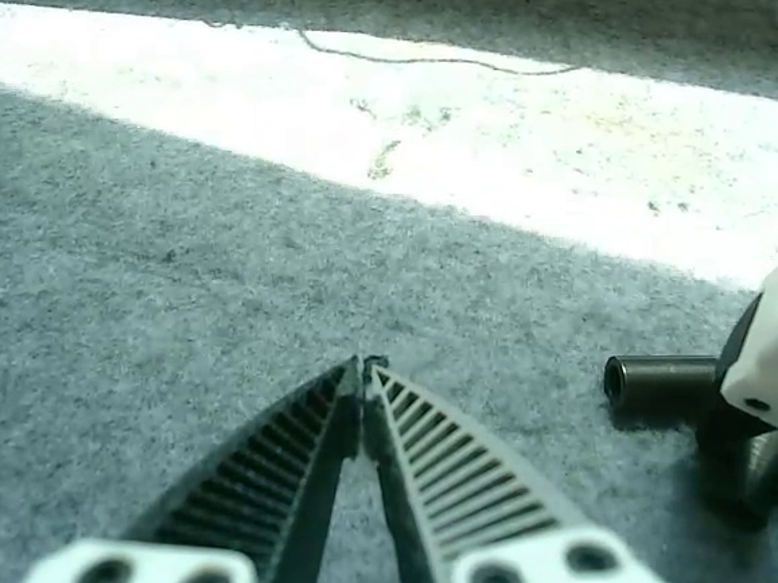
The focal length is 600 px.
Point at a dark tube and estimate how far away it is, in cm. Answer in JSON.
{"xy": [640, 384], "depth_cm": 19.5}
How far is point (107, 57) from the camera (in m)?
0.313
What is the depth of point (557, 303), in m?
0.231
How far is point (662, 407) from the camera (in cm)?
19.8
